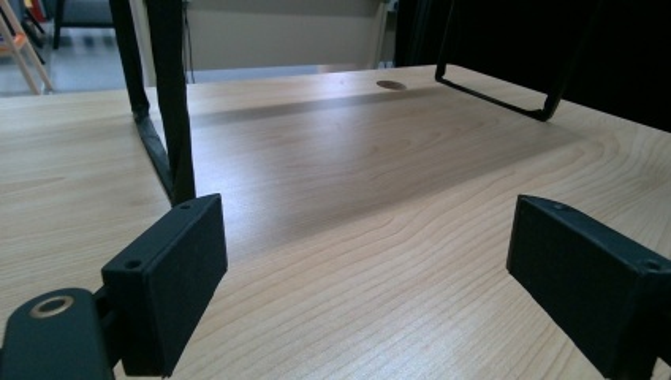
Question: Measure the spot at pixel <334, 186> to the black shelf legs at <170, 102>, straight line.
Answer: ~145 mm

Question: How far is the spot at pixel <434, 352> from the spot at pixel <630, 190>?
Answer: I'd say 306 mm.

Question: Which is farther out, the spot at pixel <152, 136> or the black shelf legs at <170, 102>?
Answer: My answer is the spot at pixel <152, 136>.

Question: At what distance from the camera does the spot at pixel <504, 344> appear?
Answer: Somewhere near 175 mm.

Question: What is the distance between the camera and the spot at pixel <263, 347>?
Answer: It's 161 mm away.

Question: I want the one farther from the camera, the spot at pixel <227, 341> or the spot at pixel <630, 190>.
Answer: That's the spot at pixel <630, 190>.

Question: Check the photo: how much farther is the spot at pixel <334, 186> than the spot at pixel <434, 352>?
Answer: The spot at pixel <334, 186> is farther by 124 mm.

